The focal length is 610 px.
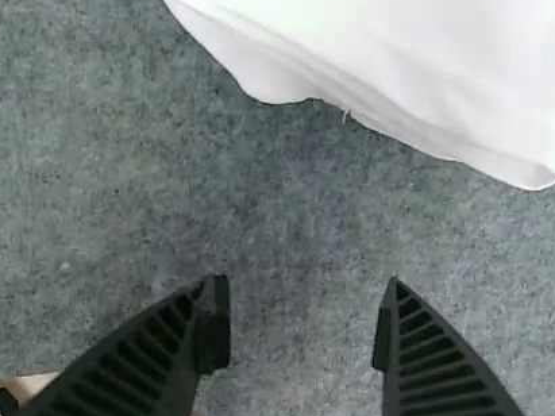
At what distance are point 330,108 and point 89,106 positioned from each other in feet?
0.293

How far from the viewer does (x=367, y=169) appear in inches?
9.45

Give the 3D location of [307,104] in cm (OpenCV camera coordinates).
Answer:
(1.1, -3.9, 23.1)

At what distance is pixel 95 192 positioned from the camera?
226mm

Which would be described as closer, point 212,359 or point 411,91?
point 212,359

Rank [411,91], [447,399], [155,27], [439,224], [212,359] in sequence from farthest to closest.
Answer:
1. [439,224]
2. [155,27]
3. [411,91]
4. [212,359]
5. [447,399]

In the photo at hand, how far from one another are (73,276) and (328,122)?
114 mm

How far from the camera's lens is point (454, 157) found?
0.577ft

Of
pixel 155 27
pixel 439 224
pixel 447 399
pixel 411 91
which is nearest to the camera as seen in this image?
pixel 447 399

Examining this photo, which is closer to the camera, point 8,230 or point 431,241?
point 8,230

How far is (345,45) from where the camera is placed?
159 millimetres

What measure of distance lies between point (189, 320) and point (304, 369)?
0.143 meters

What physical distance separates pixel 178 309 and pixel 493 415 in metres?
0.061

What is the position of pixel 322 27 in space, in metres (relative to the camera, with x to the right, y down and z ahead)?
(0.012, -0.047, 0.158)

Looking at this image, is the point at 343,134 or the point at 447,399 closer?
the point at 447,399

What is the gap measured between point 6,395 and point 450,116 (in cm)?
19.4

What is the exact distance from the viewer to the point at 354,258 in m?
0.246

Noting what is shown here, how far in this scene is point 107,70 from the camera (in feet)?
0.717

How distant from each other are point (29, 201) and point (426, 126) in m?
0.145

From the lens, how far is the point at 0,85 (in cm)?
21.4

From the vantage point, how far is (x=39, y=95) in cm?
21.7

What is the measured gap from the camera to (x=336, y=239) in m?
0.244

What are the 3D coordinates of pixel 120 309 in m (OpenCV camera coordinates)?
(-0.061, 0.039, 0.236)
